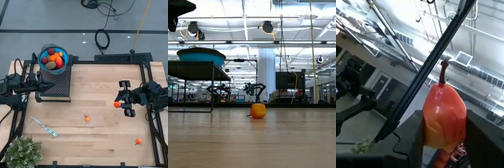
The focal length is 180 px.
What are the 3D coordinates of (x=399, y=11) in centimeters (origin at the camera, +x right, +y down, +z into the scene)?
(-44.1, -155.7, 388.2)

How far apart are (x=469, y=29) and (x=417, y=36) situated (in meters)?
1.40

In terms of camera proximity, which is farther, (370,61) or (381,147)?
(370,61)

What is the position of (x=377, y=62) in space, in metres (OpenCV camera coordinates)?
(-1.259, -0.622, 5.324)

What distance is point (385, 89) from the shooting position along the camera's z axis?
5.18 metres

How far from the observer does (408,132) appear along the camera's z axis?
0.241ft

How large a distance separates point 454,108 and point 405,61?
17.307ft

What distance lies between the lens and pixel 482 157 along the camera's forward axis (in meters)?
0.07

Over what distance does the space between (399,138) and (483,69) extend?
401.4cm

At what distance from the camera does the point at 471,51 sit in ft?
12.62

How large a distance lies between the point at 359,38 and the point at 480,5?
365.8 cm

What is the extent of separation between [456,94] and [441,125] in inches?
0.84

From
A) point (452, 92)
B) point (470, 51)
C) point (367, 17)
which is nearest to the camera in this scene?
point (452, 92)

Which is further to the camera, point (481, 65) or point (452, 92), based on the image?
point (481, 65)

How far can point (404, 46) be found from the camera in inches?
191.09

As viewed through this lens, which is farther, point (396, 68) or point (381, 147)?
point (396, 68)

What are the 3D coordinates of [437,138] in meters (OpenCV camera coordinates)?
(0.009, 0.028, 0.091)

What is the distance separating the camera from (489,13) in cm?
282.3

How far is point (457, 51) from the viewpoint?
4106mm

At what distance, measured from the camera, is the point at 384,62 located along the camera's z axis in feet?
17.55

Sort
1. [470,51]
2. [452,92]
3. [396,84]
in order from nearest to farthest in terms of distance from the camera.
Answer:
1. [452,92]
2. [470,51]
3. [396,84]

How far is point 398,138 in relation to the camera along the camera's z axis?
6.9cm

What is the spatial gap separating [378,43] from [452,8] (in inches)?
115.05
